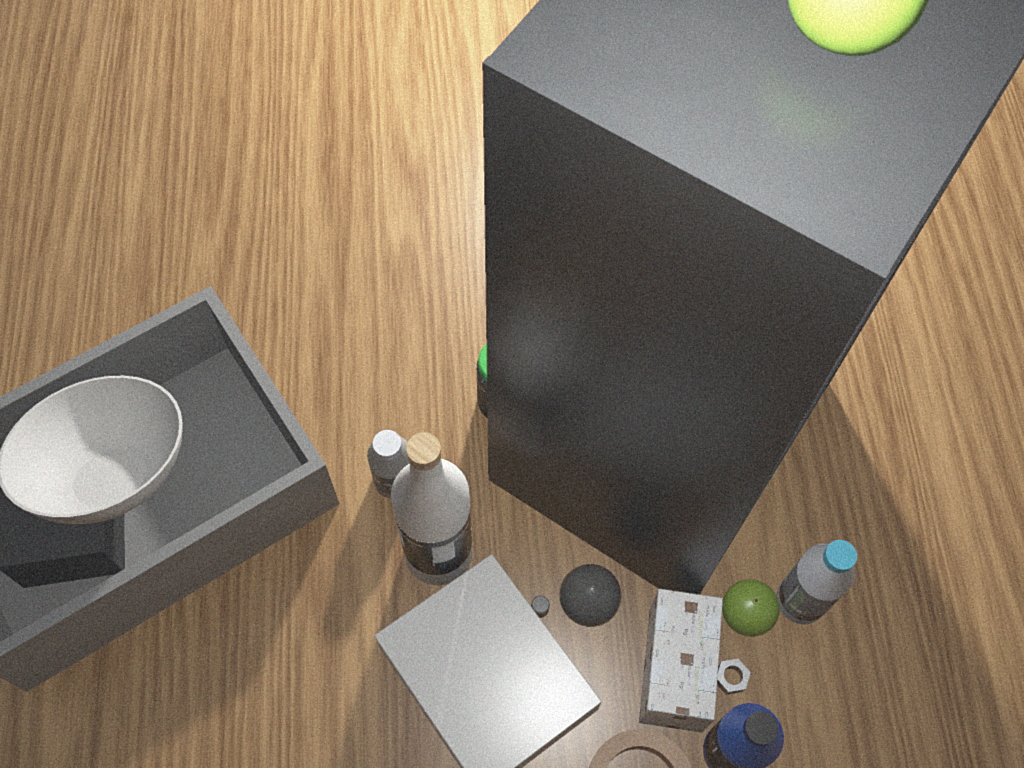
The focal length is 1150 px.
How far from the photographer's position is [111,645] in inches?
48.47

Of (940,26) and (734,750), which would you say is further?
(734,750)

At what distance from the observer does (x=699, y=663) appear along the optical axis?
3.787 feet

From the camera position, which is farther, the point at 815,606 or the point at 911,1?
the point at 815,606

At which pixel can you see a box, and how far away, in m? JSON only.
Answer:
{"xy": [681, 661], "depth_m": 1.155}

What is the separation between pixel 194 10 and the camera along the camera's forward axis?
5.339ft

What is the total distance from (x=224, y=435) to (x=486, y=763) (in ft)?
1.595

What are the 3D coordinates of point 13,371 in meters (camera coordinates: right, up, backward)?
(-0.598, 0.015, -1.373)

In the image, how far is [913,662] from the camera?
123.4 centimetres

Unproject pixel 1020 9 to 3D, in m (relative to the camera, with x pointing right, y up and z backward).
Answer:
(0.319, 0.235, -0.719)

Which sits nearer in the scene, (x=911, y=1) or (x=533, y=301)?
(x=911, y=1)

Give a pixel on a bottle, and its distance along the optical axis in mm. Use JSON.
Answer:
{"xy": [744, 738], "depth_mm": 1072}

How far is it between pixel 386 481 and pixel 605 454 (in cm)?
30.5

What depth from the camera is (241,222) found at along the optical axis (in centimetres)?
147.1

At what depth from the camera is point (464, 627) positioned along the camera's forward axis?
1.197 metres

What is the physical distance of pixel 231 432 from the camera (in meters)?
1.339

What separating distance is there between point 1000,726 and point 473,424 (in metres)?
0.657

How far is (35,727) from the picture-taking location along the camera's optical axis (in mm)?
1193

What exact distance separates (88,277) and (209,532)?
0.450m
